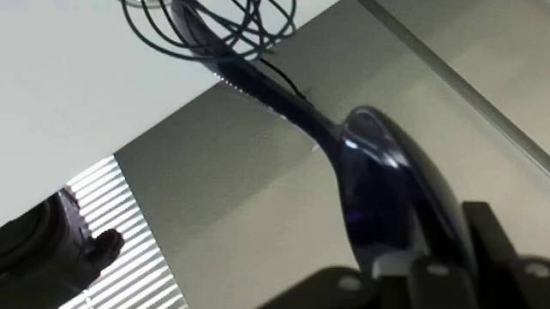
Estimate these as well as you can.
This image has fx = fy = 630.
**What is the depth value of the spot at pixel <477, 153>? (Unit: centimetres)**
94.9 cm

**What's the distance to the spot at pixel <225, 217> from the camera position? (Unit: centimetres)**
105.9 cm

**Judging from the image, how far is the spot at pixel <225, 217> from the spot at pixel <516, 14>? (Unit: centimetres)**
61.1 cm

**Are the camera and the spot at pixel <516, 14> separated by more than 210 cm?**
no

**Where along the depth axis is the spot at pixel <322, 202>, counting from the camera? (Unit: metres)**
1.007 m

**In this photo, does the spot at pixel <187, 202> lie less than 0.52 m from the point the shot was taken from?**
no

